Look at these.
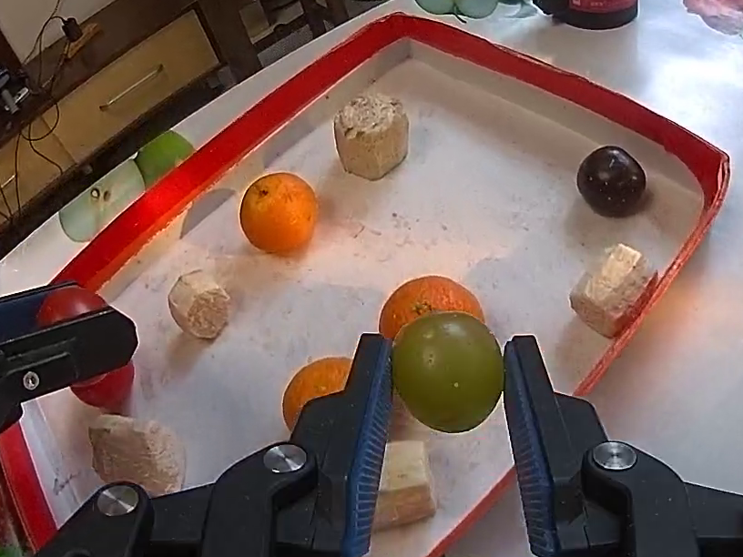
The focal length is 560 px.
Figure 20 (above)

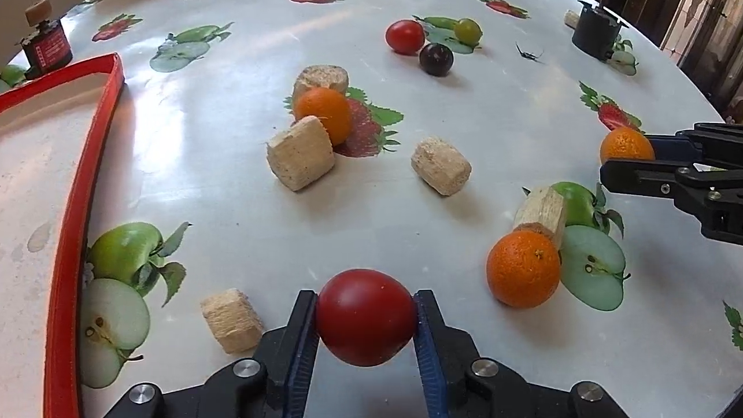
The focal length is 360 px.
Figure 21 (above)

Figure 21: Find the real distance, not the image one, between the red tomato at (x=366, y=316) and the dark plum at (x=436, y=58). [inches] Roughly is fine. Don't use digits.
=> nine inches
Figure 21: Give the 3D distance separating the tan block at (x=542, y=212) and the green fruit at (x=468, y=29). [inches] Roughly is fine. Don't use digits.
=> nine inches
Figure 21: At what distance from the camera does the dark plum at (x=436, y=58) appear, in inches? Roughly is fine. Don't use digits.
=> ten inches
